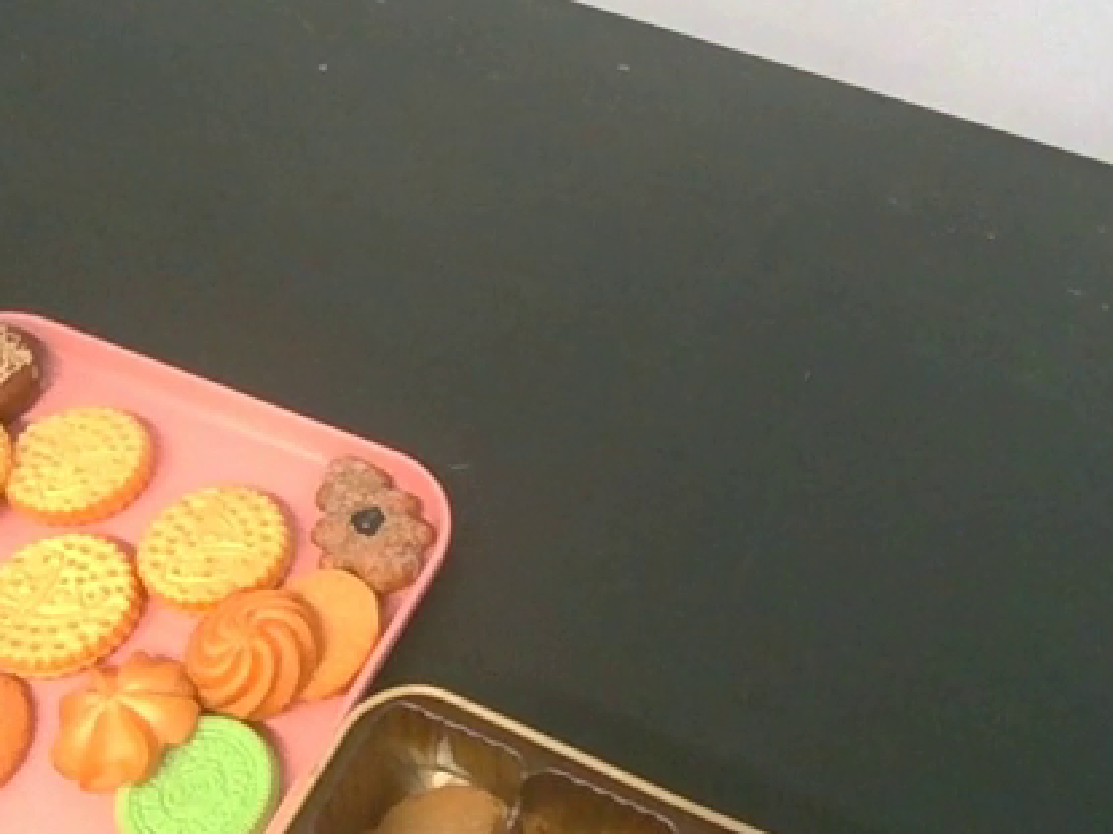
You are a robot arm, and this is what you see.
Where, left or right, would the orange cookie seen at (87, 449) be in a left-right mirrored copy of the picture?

right

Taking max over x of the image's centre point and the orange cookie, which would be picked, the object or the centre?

the centre

